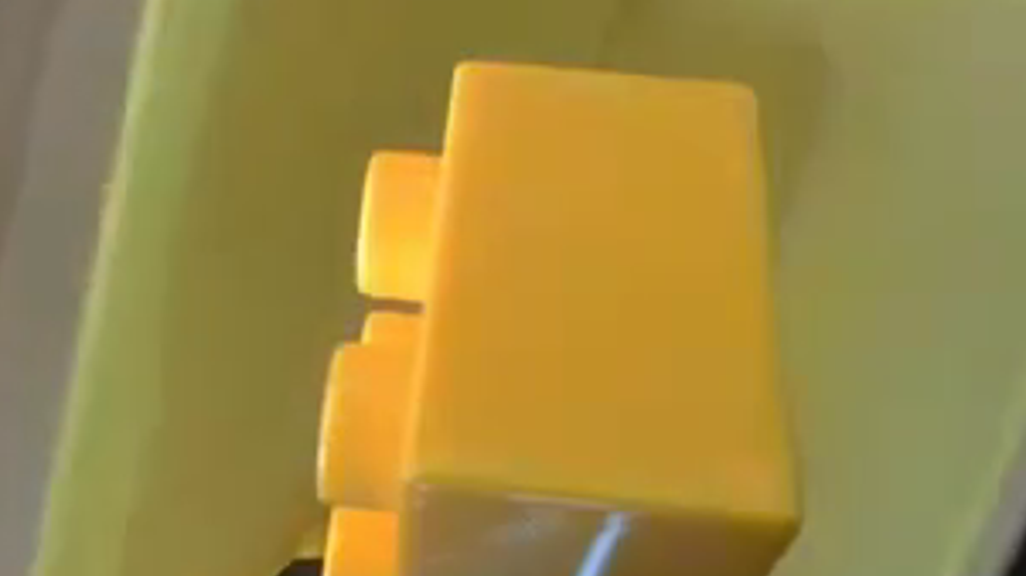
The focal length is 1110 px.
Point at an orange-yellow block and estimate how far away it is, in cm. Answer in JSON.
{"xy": [560, 478], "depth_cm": 5.7}
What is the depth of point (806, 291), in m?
0.216
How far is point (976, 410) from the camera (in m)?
0.229
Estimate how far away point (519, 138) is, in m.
0.070
